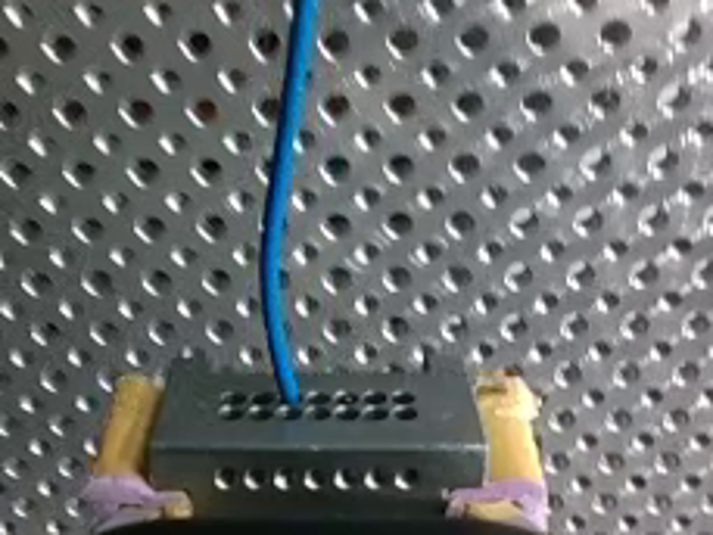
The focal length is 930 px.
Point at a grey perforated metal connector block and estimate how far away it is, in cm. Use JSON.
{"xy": [356, 452], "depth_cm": 10.8}
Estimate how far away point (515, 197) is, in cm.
29.4
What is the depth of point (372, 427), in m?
0.111
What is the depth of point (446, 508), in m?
0.111
